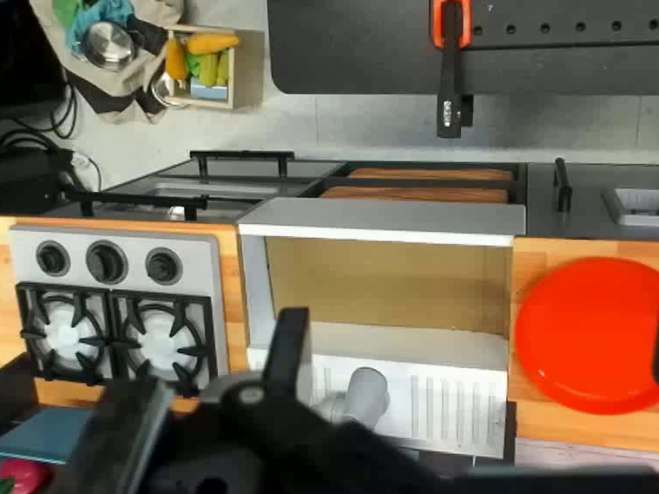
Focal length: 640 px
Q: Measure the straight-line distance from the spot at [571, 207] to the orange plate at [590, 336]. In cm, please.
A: 21.5 cm
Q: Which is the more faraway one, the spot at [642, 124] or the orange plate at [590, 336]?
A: the spot at [642, 124]
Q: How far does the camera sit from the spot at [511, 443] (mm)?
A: 763 mm
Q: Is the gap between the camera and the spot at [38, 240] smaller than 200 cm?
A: yes
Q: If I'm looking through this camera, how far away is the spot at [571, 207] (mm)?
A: 832 mm
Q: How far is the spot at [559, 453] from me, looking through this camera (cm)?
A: 74.8 cm
